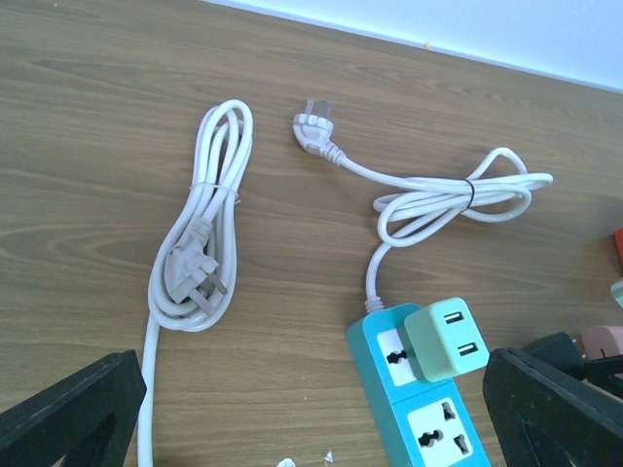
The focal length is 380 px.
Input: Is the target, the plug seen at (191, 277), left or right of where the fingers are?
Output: left
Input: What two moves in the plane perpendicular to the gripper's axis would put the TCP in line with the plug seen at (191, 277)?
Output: left 7.1 centimeters, down 4.7 centimeters
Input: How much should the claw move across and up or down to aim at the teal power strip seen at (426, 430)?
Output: right 6.9 centimeters, down 13.0 centimeters
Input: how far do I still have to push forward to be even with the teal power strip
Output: approx. 8.3 centimeters
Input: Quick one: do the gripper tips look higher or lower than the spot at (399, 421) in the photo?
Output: higher
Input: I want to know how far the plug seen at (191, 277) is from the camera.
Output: approx. 22.6 centimeters
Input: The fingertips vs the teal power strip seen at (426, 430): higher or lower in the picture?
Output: higher
